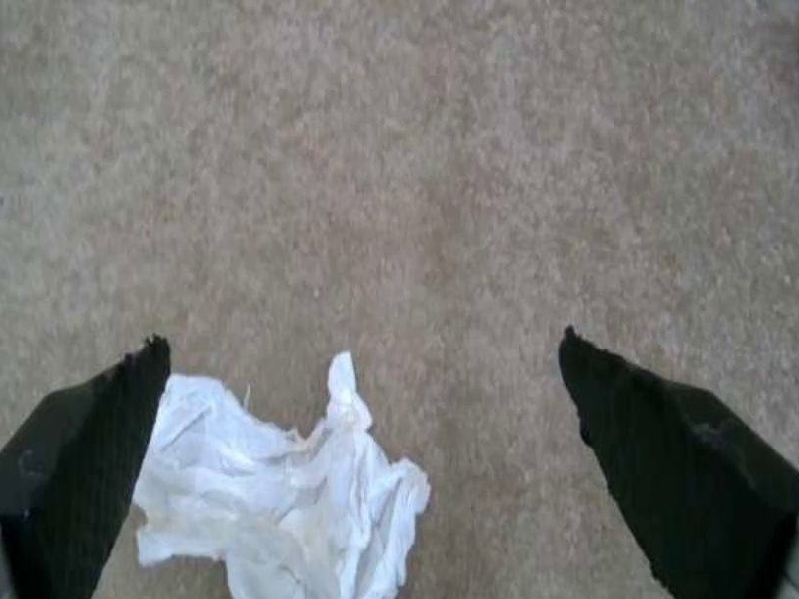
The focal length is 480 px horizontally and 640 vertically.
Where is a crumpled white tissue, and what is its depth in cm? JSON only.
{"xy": [290, 504], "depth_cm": 17.2}
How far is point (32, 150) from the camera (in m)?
0.23
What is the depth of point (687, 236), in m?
0.24
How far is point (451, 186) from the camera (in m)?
0.24
